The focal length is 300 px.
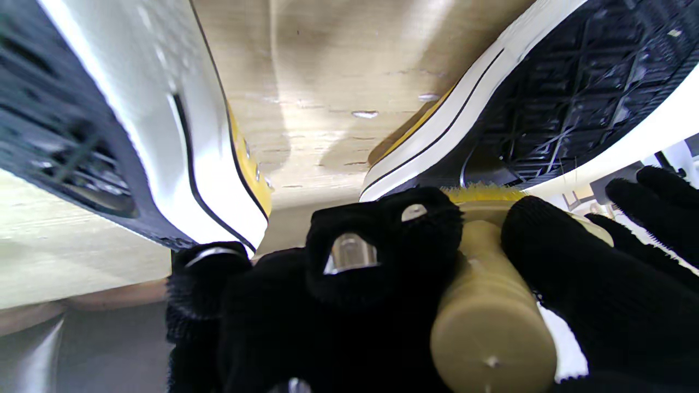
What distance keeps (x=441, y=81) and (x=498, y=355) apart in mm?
160

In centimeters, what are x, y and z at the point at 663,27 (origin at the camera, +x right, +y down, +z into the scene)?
(12.8, -7.0, 12.1)

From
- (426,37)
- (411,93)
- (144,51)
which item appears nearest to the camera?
(144,51)

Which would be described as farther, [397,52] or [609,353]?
[397,52]

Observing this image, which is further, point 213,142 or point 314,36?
point 314,36

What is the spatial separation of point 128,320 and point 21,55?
1.570 feet

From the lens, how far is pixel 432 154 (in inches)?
7.27

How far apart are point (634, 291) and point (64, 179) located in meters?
0.159

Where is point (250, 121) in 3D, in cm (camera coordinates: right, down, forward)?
(-6.1, -4.2, 17.1)

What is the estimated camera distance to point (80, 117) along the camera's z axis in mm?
58

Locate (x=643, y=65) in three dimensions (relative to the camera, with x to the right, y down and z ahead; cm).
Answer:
(12.9, -5.8, 13.1)

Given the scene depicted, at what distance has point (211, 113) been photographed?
8.3cm

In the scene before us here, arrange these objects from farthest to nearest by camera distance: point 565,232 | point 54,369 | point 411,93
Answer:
point 54,369
point 411,93
point 565,232

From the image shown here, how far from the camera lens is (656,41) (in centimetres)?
12.5

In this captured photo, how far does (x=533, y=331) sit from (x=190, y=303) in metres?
0.093

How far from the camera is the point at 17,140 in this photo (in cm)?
6.9

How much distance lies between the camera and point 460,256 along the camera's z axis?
0.314ft

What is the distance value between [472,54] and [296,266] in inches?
6.20

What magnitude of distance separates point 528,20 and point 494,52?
0.018 metres

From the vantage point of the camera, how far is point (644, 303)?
72 mm

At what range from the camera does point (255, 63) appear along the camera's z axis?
135 mm

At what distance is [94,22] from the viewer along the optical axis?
0.044m

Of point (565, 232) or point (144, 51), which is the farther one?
point (565, 232)
